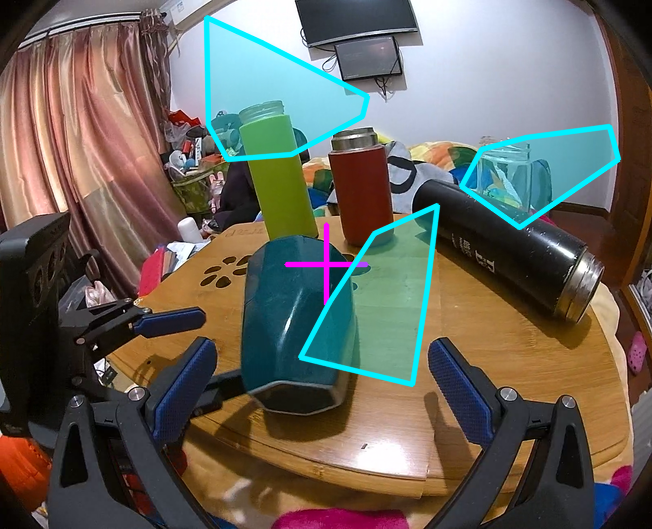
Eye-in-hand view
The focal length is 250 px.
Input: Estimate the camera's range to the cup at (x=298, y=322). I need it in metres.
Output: 0.112 metres.
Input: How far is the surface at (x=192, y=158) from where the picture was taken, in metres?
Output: 1.683 metres.
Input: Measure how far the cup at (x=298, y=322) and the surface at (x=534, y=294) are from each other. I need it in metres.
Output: 0.174 metres.
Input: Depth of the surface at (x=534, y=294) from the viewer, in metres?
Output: 0.139 metres.
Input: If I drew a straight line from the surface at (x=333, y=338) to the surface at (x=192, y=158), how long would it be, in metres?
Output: 2.084 metres.
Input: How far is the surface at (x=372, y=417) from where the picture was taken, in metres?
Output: 0.120 metres.
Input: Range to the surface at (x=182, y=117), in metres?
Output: 1.650 metres.
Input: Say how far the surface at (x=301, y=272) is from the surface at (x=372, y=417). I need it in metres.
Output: 0.089 metres.
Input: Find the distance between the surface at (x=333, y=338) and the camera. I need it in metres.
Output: 0.116 metres.
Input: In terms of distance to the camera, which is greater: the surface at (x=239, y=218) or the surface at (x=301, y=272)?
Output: The surface at (x=239, y=218).
